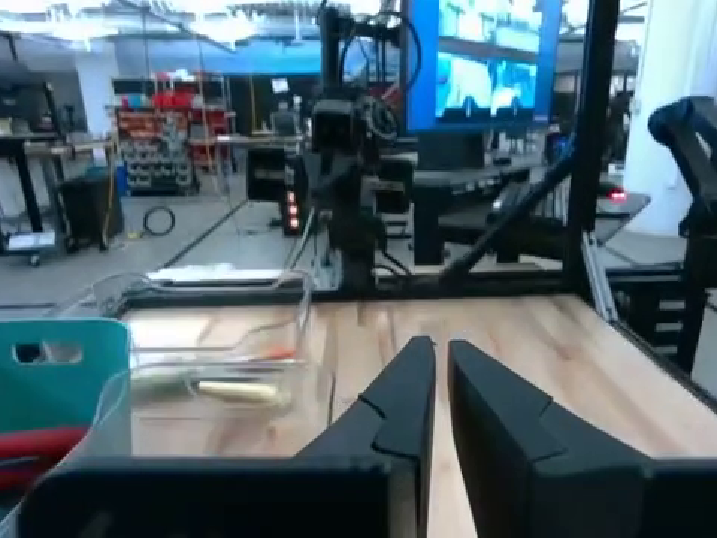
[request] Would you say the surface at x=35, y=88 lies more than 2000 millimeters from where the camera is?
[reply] Yes.
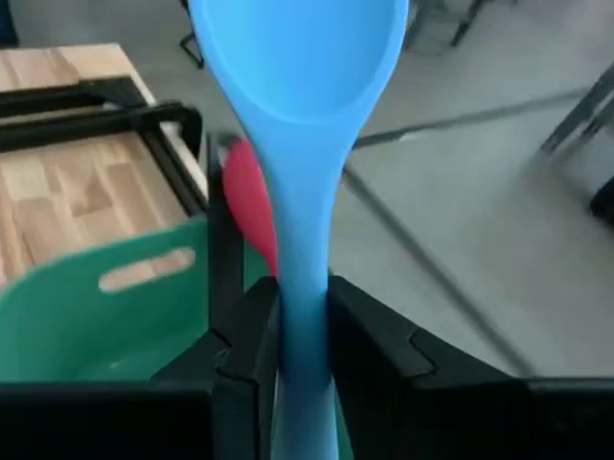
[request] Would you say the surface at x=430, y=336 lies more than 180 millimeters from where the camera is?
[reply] No.
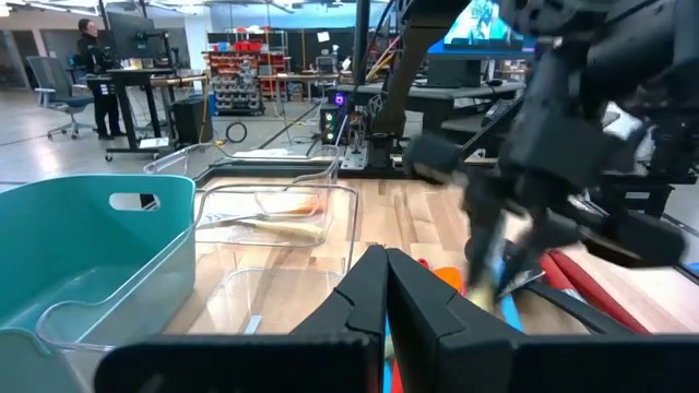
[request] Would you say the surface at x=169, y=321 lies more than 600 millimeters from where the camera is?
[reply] No.
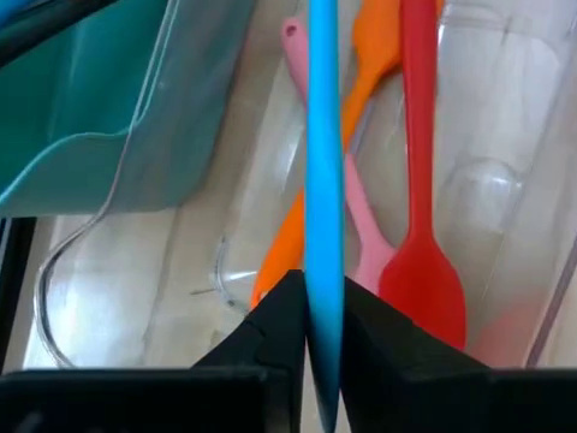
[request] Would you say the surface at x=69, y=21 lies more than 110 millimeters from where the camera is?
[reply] Yes.
